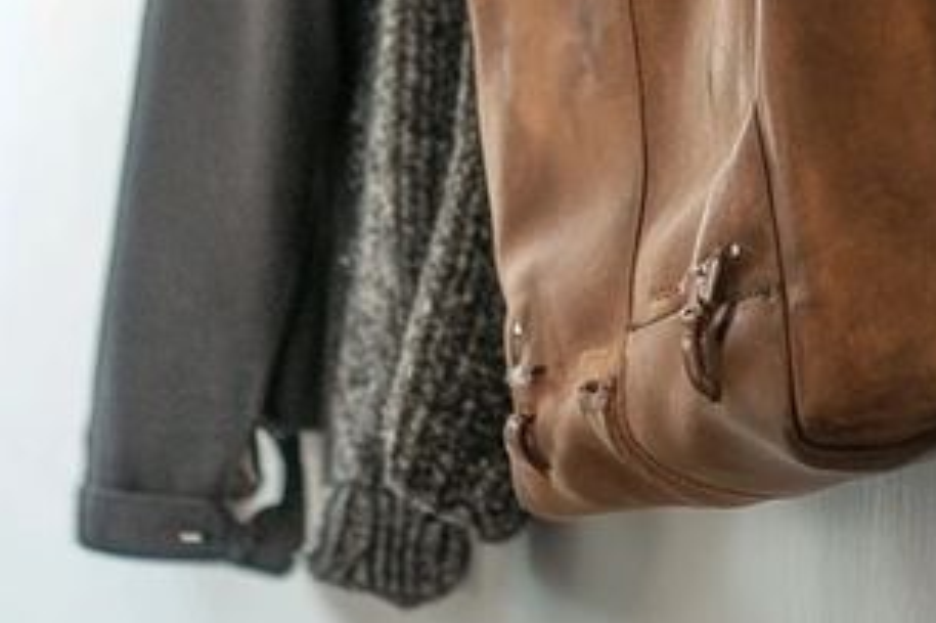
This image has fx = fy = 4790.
Please tell me how long the bag buckle at 707,317 is. [cm] -> 7
Measure the width of the bag buckle at 707,317 from the image. [cm] -> 2
If I'm looking through this camera, how far away is the brown leather tote bag, in cm? -> 223
